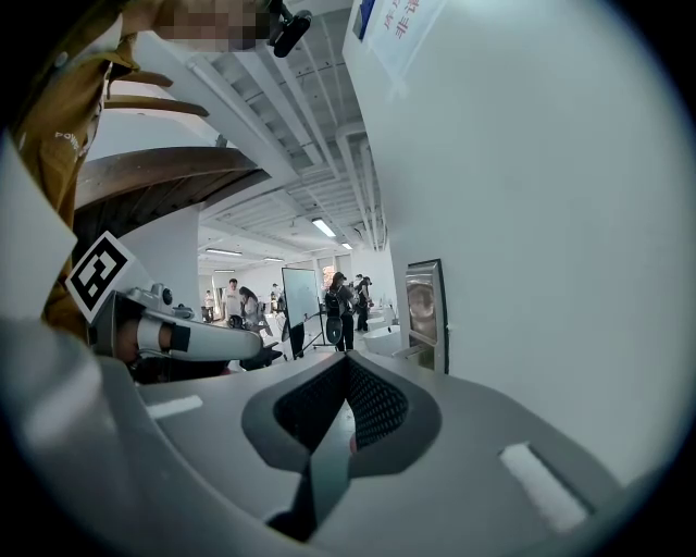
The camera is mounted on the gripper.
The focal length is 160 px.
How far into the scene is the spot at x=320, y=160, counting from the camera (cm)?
Roughly 139.8 centimetres.
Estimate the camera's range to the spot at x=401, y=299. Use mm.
Roughly 273 millimetres.
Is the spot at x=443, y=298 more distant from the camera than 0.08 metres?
Yes.
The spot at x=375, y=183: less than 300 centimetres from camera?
Yes.
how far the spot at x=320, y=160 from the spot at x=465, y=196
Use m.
Roughly 1.662 metres.
